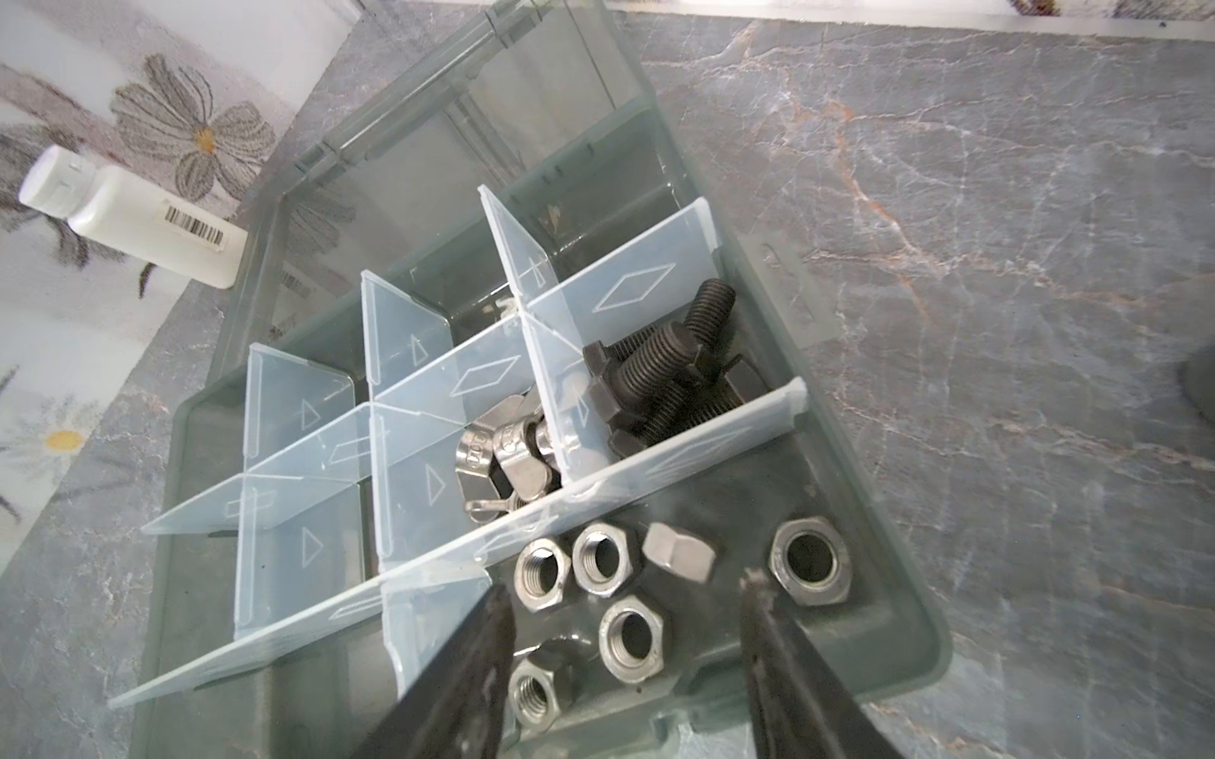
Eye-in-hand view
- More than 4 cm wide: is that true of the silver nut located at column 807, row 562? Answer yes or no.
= No.
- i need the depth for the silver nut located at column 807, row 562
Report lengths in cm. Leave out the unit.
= 14.3
